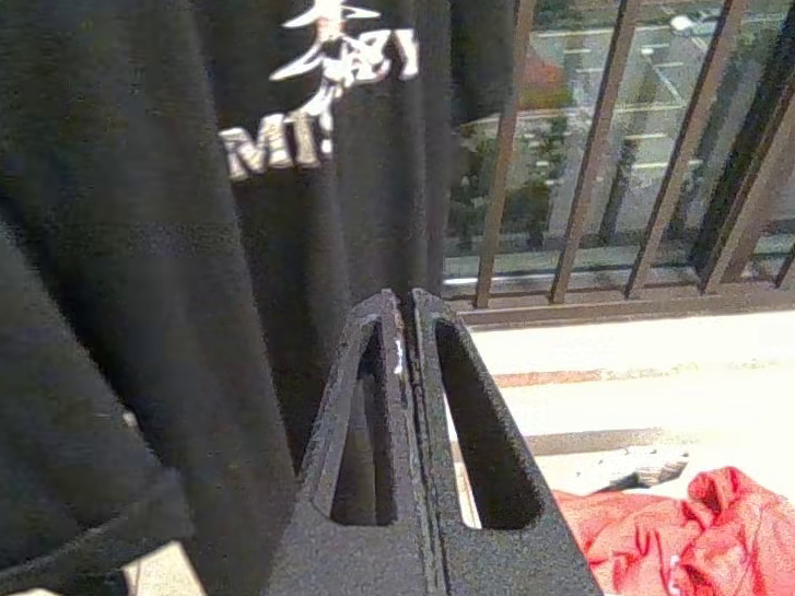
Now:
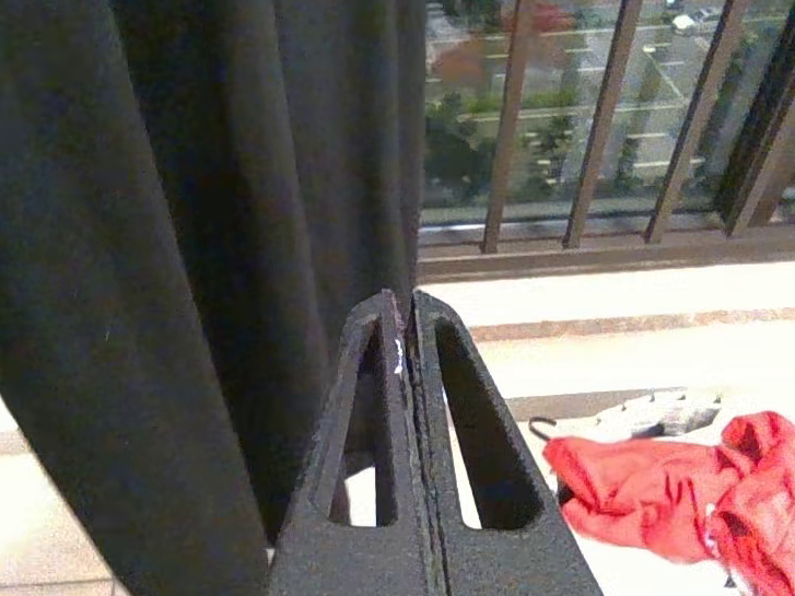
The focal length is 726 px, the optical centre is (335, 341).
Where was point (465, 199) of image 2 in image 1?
[458, 259]
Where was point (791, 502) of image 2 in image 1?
[744, 555]
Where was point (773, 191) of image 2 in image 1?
[743, 252]
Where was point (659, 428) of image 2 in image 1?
[634, 477]
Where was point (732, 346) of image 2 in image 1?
[706, 391]
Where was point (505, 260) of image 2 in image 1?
[497, 313]
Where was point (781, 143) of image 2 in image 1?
[749, 212]
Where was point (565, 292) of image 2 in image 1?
[551, 343]
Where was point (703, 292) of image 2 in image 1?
[679, 344]
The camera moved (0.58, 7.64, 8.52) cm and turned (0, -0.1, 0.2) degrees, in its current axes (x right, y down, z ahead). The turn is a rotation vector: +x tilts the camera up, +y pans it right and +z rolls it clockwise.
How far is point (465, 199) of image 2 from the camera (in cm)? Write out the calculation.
In image 1: (458, 259)
Lens distortion: small
Corrected for the turn = (458, 259) rotated by (0, 0.1, -0.2) degrees = (459, 259)
Parallax in y = 259 - 199 = 60 px
Pixels from centre = 259 - 341 = -82 px
Depth = (focal length * move down - pixels from centre * move ahead) / parallax = (726 * 7.64 - (-82) * 8.52) / 60 = (5546.64 - (-698.64)) / 60 = 6245.28 / 60 = 104.1 cm
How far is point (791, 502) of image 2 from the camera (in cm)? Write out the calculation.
In image 1: (744, 555)
Lens distortion: small
Corrected for the turn = (744, 555) rotated by (0, 0.1, -0.2) degrees = (746, 554)
Parallax in y = 554 - 502 = 52 px
Pixels from centre = 554 - 341 = 213 px
Depth = (focal length * move down - pixels from centre * move ahead) / parallax = (726 * 7.64 - 213 * 8.52) / 52 = (5546.64 - 1814.76) / 52 = 3731.88 / 52 = 71.8 cm
